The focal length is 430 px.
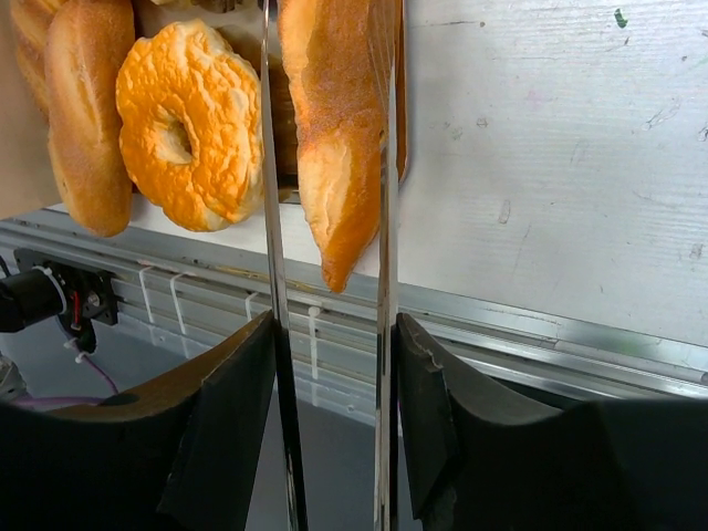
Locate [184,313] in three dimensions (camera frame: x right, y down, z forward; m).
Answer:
(-0.176, 0.043, 0.447)

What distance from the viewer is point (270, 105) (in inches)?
11.15

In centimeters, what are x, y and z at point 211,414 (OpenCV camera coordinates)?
(-2.7, 2.7, 8.1)

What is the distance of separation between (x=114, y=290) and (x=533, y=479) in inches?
21.47

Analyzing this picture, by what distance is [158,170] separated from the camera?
0.310 m

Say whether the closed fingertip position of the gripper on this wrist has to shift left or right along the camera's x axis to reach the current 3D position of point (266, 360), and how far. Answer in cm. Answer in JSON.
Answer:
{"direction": "left", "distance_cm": 1.9}

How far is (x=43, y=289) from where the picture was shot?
0.503 meters

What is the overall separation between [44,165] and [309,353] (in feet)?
0.973

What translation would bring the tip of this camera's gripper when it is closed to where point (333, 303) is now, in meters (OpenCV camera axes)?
(-0.010, 0.009, 0.201)

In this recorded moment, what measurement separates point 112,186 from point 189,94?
0.413ft

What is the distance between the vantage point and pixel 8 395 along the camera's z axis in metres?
0.759

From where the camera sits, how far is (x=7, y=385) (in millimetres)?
753

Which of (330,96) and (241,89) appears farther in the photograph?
(241,89)

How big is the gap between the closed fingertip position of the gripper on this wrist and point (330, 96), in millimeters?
131

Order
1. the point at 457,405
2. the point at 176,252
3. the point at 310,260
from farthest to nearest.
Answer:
the point at 176,252
the point at 310,260
the point at 457,405

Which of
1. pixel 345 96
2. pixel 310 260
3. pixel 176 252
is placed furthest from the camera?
pixel 176 252

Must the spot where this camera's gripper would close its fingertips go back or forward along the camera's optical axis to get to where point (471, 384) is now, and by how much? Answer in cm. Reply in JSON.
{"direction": "back", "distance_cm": 6.4}

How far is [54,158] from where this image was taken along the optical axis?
35.2 cm

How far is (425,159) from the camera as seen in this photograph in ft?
0.852

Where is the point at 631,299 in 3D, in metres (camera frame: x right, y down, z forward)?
(0.149, 0.015, 0.231)

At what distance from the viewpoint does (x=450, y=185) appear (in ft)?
0.845

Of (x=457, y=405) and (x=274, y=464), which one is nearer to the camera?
(x=457, y=405)

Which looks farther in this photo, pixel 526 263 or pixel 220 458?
pixel 526 263

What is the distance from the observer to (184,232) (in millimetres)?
394

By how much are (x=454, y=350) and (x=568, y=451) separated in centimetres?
28.0

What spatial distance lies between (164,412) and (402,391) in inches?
2.99

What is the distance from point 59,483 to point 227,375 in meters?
0.046
